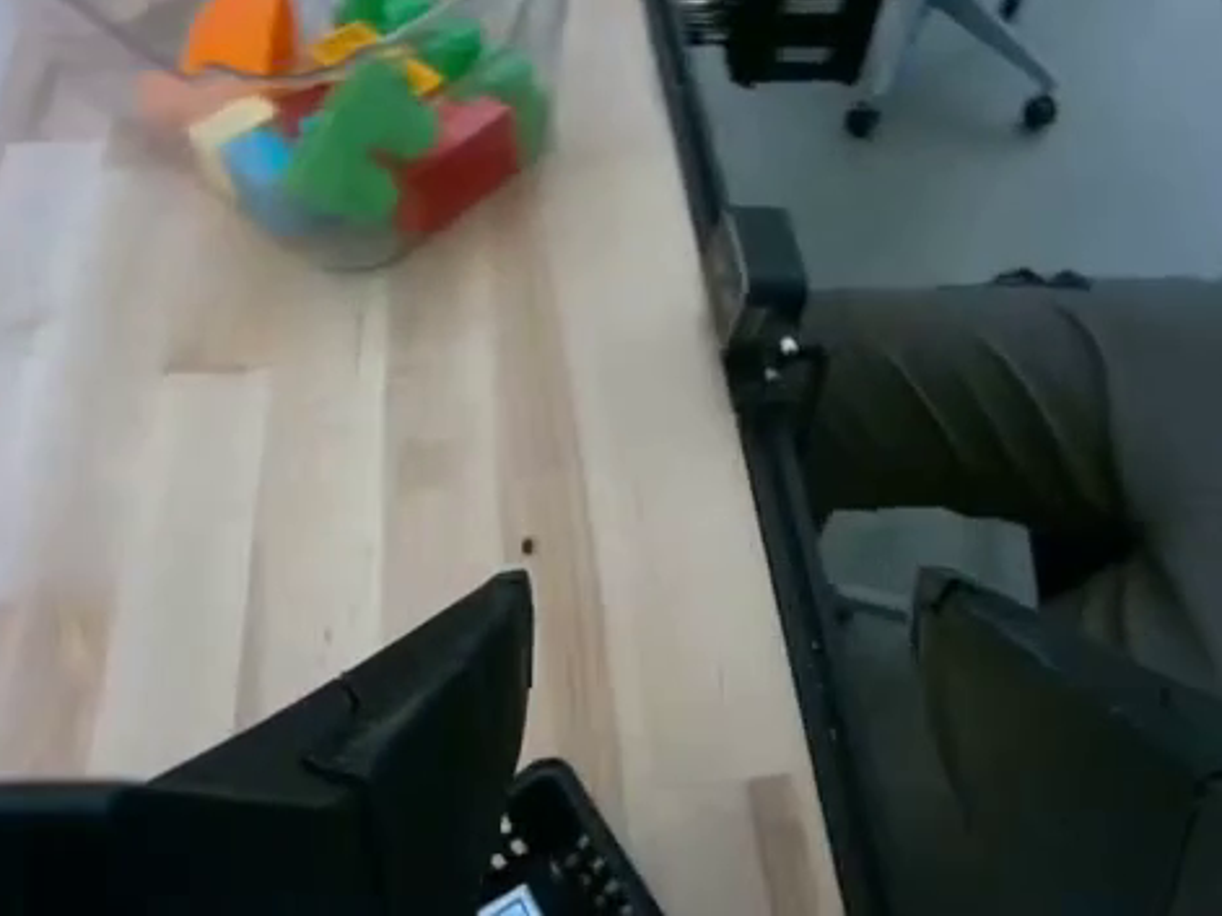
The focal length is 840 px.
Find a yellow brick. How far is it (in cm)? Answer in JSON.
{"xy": [250, 110], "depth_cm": 37.0}
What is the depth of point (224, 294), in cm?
36.2
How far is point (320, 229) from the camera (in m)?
0.36
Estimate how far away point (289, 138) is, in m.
0.36
